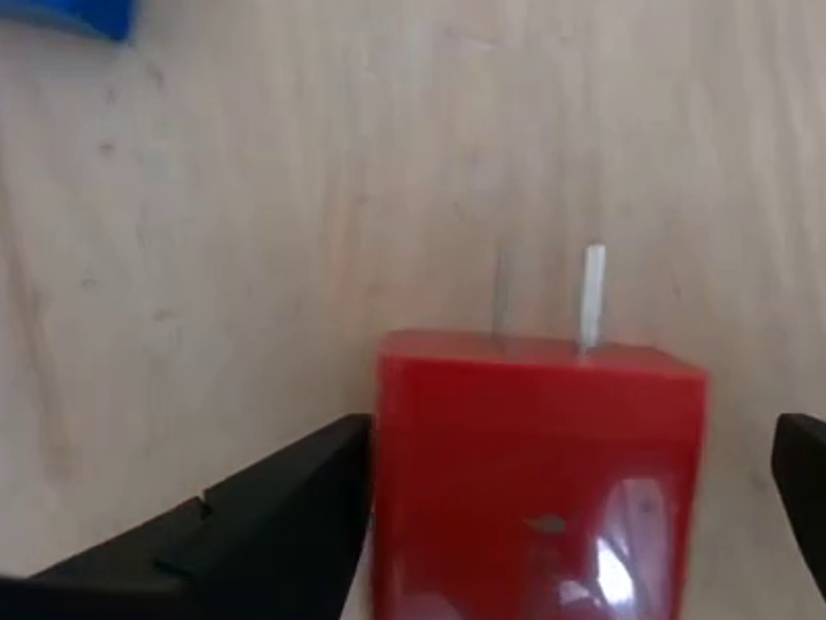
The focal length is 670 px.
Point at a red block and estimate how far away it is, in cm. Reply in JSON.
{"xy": [535, 499], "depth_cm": 8.4}
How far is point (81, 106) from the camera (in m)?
0.102
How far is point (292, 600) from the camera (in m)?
0.076
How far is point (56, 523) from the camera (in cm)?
10.8
